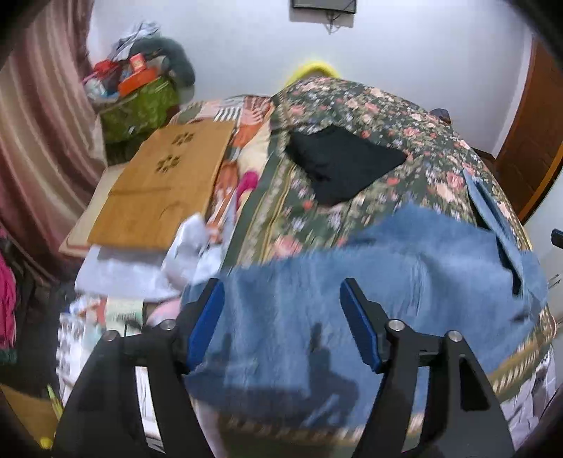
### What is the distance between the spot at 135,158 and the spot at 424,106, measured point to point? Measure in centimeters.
195.4 cm

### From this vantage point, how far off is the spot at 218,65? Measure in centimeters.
114.7 cm

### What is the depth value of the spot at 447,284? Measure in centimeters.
18.8 cm

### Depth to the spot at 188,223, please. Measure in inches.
14.3 in

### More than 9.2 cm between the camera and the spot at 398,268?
yep

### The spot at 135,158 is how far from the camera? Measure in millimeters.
555 mm

